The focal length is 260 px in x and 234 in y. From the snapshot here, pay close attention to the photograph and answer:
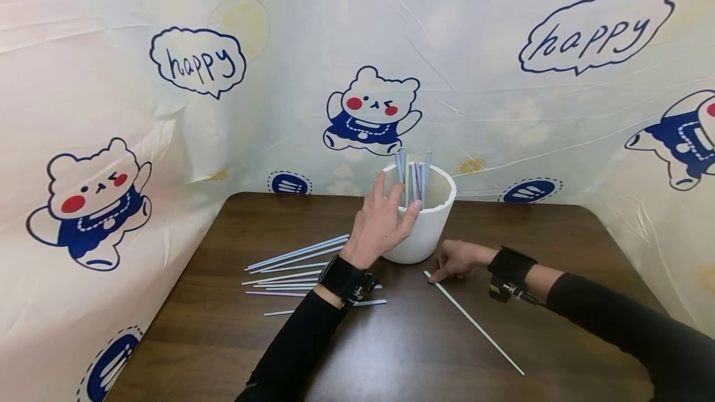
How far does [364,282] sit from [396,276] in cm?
20.3

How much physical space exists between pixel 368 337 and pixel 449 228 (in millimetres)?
331

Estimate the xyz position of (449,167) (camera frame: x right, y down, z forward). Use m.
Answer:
(0.217, -0.088, 0.635)

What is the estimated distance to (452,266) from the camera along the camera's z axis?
0.51 m

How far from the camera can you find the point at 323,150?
2.025ft

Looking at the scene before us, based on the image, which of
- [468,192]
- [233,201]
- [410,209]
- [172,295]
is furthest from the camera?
[233,201]

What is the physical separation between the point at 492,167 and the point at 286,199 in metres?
0.56

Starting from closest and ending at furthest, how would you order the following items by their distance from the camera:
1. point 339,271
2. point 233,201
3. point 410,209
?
point 339,271 → point 410,209 → point 233,201

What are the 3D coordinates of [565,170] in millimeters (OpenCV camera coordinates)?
(483, -79, 614)

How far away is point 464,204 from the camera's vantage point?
2.509 feet

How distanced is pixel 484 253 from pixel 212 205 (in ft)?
2.20

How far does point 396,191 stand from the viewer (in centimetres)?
44.5

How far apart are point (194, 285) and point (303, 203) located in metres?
0.34

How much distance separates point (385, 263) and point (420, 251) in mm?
98

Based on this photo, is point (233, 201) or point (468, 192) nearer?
point (468, 192)

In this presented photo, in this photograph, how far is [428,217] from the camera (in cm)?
46.3

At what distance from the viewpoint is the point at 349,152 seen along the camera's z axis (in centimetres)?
61.2

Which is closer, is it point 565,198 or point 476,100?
point 476,100

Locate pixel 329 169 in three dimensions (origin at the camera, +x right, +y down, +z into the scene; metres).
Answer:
(-0.079, -0.089, 0.670)

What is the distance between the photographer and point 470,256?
0.47 metres

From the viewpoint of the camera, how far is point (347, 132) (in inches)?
22.20

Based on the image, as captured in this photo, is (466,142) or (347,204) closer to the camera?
(466,142)

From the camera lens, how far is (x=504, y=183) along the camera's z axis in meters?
0.68
